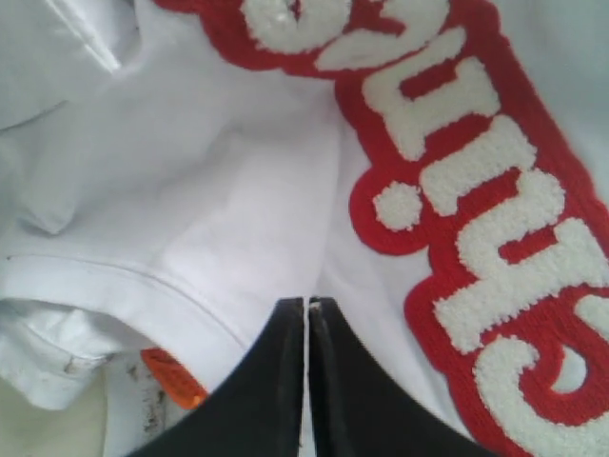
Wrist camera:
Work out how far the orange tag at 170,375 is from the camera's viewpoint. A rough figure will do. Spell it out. Twenty centimetres.
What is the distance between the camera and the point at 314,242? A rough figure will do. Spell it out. Twenty centimetres.
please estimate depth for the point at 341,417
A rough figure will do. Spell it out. Seven centimetres.
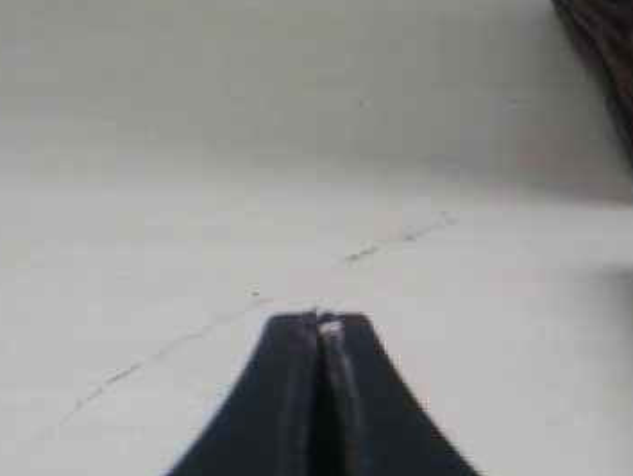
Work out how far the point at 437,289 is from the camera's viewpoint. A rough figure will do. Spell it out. Thirty-seven centimetres.
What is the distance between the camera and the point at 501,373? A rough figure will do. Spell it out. Thirty-four centimetres.
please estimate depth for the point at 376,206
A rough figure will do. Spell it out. Forty-one centimetres.
